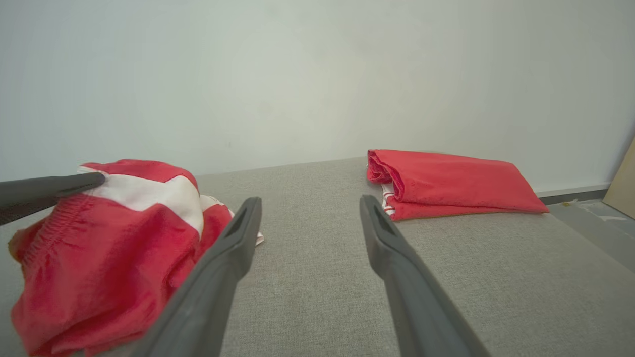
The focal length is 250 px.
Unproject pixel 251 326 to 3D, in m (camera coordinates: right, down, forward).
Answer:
(-0.050, 0.114, 0.189)

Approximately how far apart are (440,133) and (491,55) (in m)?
0.19

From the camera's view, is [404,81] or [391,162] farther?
[404,81]

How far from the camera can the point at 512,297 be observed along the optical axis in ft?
0.67

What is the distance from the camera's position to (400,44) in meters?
0.51

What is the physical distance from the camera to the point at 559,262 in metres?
0.23

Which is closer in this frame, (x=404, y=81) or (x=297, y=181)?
(x=297, y=181)

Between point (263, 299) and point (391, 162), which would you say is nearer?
point (263, 299)

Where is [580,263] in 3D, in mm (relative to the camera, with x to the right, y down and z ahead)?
(255, 82, 227)

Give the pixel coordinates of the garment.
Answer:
[112, 248]

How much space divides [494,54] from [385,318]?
0.57m

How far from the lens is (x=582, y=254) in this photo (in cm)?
23.7

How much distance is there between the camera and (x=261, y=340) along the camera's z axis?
0.596ft

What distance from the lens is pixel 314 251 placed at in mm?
246

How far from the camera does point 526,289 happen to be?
0.687 ft

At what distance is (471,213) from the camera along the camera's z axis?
0.29 meters

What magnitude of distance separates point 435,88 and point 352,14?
0.24 m

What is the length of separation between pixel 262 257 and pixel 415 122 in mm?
503
